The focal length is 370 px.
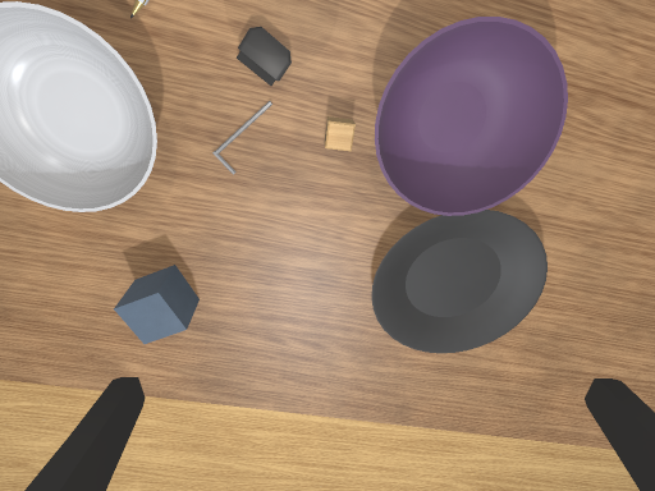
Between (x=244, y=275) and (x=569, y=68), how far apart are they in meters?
0.354

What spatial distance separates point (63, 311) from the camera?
1.346ft

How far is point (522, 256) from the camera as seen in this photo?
38.4 centimetres

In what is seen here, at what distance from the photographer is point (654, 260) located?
410 mm

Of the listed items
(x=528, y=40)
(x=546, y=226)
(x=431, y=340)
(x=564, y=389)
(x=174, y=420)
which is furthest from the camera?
(x=174, y=420)

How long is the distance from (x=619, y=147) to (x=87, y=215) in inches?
19.97

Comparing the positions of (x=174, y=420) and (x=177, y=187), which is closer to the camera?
(x=177, y=187)

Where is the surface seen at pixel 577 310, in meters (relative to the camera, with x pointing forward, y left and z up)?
(0.440, -0.297, -0.077)

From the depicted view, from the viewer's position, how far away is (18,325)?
0.417 meters

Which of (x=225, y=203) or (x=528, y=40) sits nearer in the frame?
(x=528, y=40)

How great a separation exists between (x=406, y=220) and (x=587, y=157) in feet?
0.582

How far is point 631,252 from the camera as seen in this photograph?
1.324 ft

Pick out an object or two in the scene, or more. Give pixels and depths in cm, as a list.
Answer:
- plug (264,55): 28.6 cm
- hex key (237,133): 32.2 cm
- block (339,133): 30.7 cm
- plate (459,281): 40.8 cm
- bowl (471,115): 32.2 cm

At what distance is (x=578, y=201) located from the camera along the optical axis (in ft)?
1.217

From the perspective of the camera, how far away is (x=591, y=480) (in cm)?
179.5

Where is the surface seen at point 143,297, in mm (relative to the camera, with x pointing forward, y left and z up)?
(348, 172, -49)

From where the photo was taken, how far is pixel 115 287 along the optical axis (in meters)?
0.398

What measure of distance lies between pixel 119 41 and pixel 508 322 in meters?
0.461
